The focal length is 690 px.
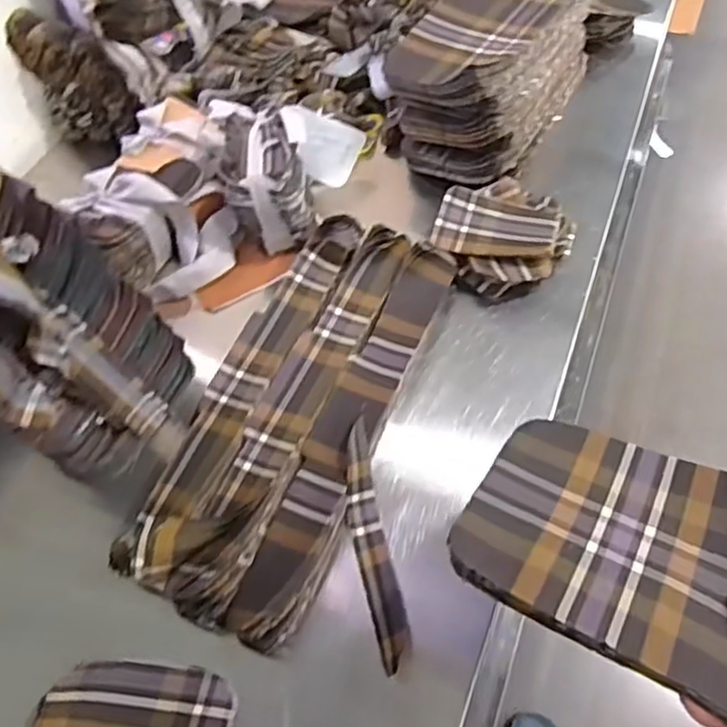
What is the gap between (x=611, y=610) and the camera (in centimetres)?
38.2

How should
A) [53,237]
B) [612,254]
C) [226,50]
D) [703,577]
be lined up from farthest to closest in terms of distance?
1. [612,254]
2. [226,50]
3. [53,237]
4. [703,577]

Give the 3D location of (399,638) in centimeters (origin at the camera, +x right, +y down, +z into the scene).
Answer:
(3.1, 19.6, 55.6)

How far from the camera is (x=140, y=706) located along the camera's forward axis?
57.1 cm

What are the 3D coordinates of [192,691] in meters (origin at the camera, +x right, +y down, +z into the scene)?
(-0.117, 0.227, 0.567)

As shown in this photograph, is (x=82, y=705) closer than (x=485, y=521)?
No

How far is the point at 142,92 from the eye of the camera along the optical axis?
2.810ft

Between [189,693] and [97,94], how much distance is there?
699mm

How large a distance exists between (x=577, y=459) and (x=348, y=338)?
278 millimetres

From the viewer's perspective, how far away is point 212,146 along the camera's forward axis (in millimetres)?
794

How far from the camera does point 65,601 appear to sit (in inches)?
28.21

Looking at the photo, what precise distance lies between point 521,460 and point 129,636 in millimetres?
452

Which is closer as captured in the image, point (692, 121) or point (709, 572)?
point (709, 572)

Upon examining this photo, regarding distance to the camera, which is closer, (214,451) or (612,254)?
(214,451)

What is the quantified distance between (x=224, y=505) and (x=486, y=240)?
13.46 inches

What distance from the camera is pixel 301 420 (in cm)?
64.0

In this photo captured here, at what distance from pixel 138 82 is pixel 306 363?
458mm

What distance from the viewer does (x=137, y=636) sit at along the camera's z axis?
0.733 meters

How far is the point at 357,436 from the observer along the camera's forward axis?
0.606 m

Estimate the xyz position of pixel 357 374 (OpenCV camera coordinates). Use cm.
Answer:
(-0.2, 0.5, 65.7)

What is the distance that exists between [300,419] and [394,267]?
17.9cm

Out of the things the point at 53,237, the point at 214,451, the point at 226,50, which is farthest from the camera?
the point at 226,50

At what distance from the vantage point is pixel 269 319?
27.51 inches
